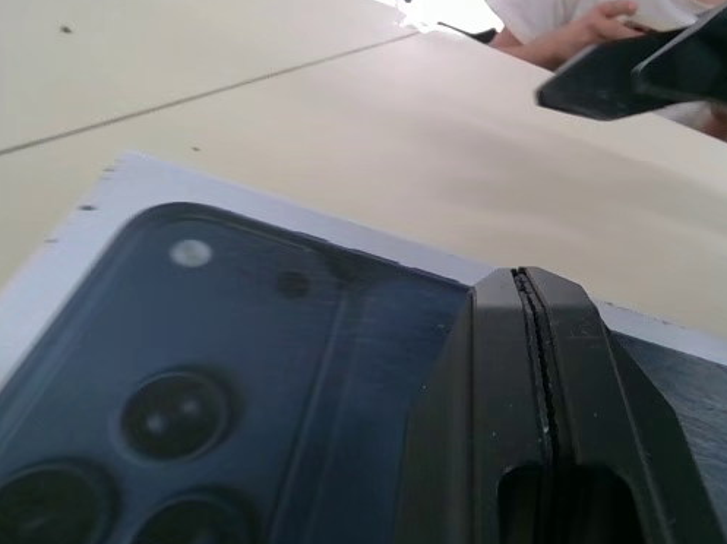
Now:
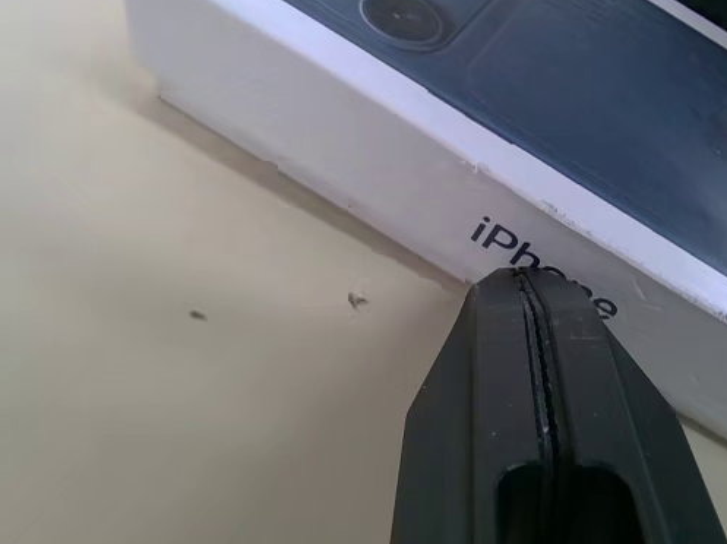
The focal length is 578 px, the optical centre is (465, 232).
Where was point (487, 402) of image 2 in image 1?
on the gripper
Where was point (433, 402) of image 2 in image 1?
on the gripper
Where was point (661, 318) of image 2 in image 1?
out of view
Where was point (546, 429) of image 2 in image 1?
on the gripper
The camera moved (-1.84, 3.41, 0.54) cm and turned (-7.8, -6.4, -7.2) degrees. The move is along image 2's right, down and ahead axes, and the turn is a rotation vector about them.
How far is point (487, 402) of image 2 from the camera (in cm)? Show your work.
Match in image 1: it moves with the camera, so can't triangulate
Depth by eye ≈ 6.2 cm
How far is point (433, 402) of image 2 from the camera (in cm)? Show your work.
Match in image 1: it moves with the camera, so can't triangulate
Depth by eye ≈ 6.6 cm
